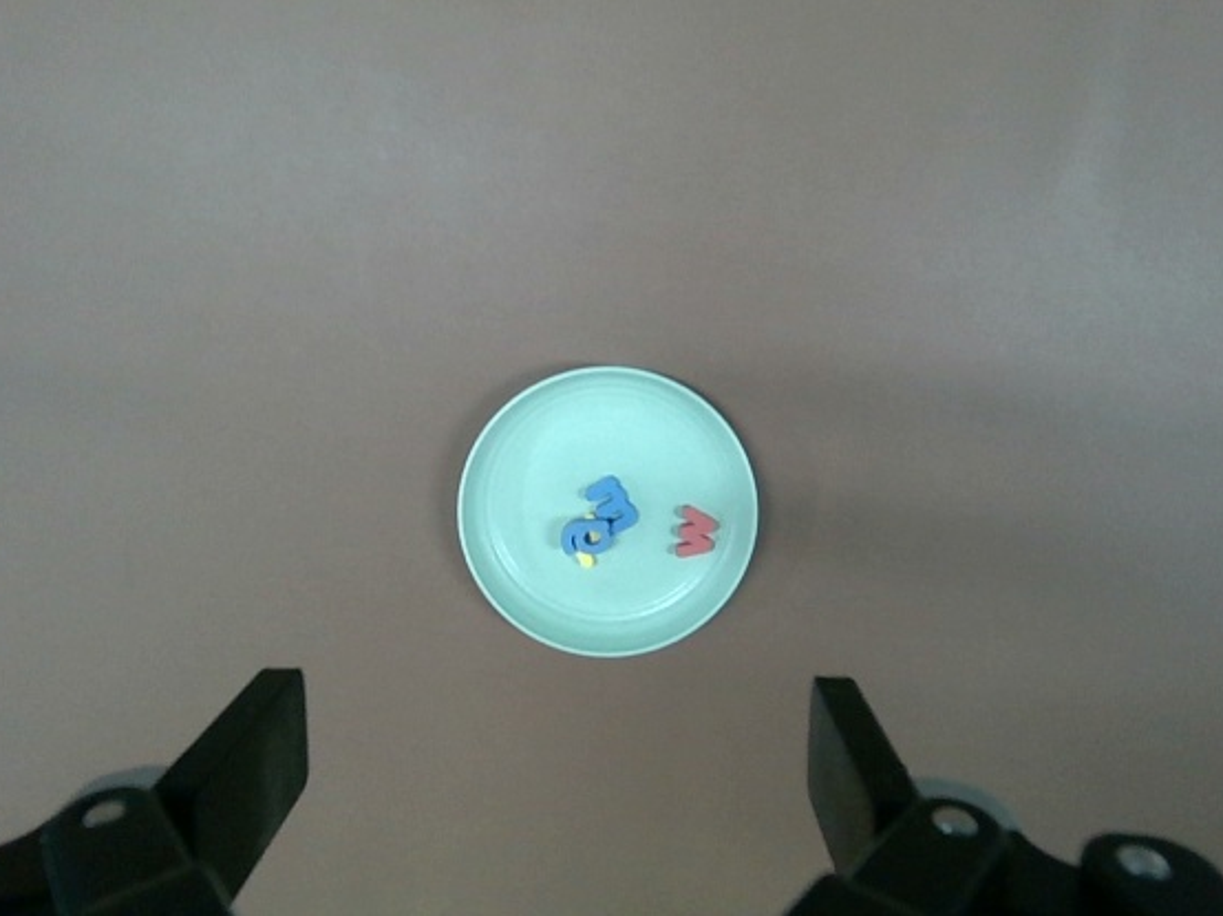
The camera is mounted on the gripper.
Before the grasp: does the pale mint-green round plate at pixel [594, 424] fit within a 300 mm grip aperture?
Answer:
Yes
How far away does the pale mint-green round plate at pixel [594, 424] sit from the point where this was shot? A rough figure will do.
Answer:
582 mm
